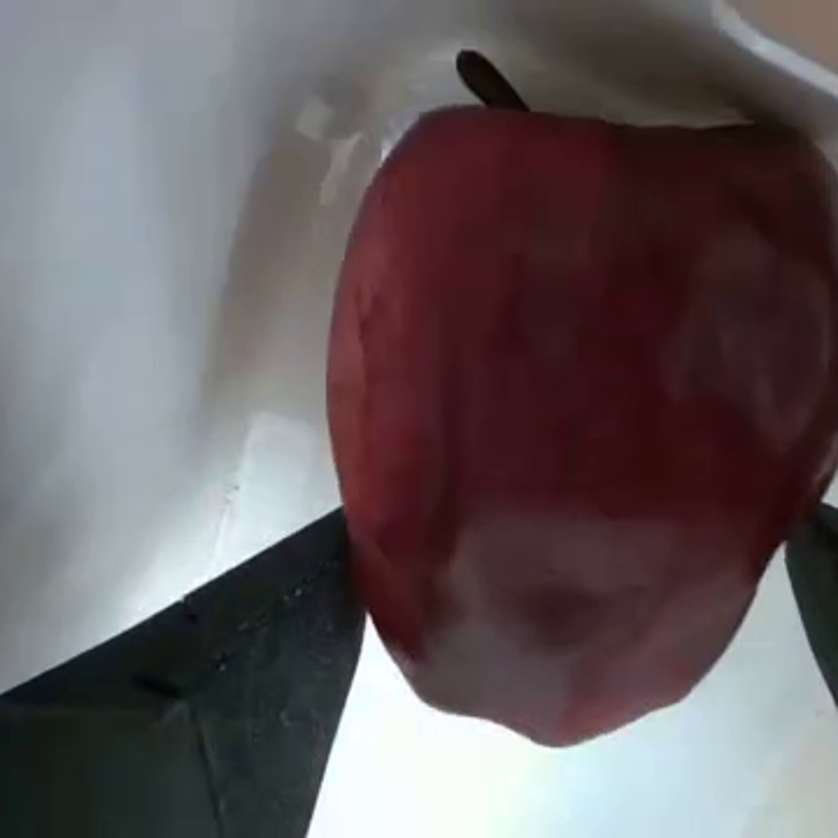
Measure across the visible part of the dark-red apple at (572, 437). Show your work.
Real size ≈ 7.5 cm
Opposite edges: (500, 723), (650, 129)
Size in pixels = √((650 - 500)² + (723 - 129)²) = 613 px
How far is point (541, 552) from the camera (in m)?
0.087
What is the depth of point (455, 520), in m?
0.085
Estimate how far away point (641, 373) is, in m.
0.083
